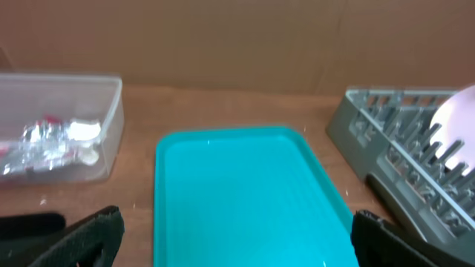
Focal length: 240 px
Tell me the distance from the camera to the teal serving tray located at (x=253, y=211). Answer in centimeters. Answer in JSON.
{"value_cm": 38.3}

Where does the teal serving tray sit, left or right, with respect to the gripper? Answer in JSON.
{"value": "right"}

